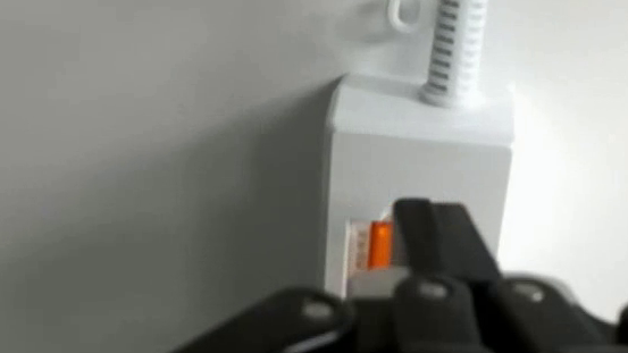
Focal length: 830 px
Prompt: Distance of point (0, 305) from the lens in centimeters?
Response: Its depth is about 29.1 centimetres.

Prompt: Point (291, 107) and point (173, 308): which is further from the camera?
Response: Probably point (173, 308).

Prompt: Which is further off, point (471, 143) or point (256, 211)?
Response: That's point (256, 211).

Prompt: What's the distance to point (39, 302) from the camera position in centimeters?
Response: Roughly 28.8 centimetres from the viewpoint.

